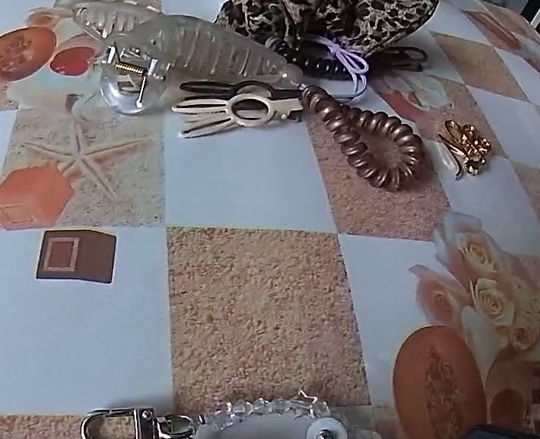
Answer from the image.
What's the camera's distance to pixel (195, 214)?
(A) 0.236 m
(B) 0.165 m
(C) 0.338 m
(D) 0.485 m
B
What's the camera's distance to pixel (73, 274)?
(A) 0.139 m
(B) 0.257 m
A
What's the camera's distance to pixel (53, 177)?
(A) 0.161 m
(B) 0.080 m
A
What's the camera's distance to pixel (284, 17)?
(A) 0.101 m
(B) 0.213 m
(C) 0.452 m
(D) 0.047 m
B
What's the camera's distance to pixel (22, 211)?
(A) 0.149 m
(B) 0.051 m
(C) 0.104 m
(D) 0.073 m
A
What's the camera's distance to pixel (43, 41)?
(A) 0.380 m
(B) 0.677 m
(C) 0.120 m
(D) 0.214 m
D
Could you estimate how far pixel (528, 97) is from the camera?
(A) 0.301 m
(B) 0.194 m
A
